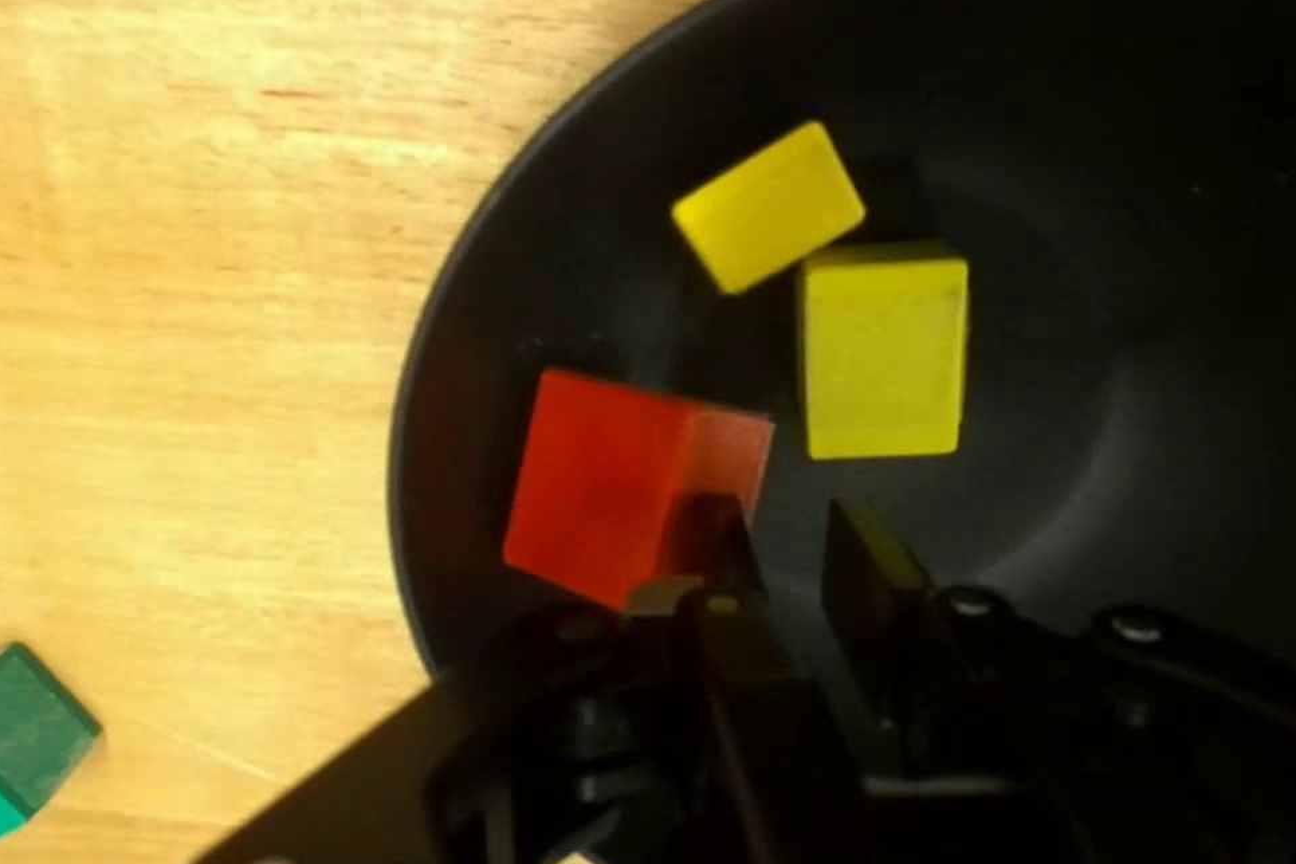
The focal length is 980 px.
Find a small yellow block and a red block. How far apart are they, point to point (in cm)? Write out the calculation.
Small yellow block: at (776, 207), depth ≈ 16.4 cm
Red block: at (633, 448), depth ≈ 15.9 cm
Difference in the image plane ≈ 4.7 cm
Depth difference = 16.4 − 15.9 = 0.5 cm
Total distance = √(difference in the image plane² + depth difference²) = √(4.7² + 0.5²) = 4.7 cm
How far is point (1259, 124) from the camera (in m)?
0.147
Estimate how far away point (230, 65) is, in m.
0.186
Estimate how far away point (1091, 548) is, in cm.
20.6
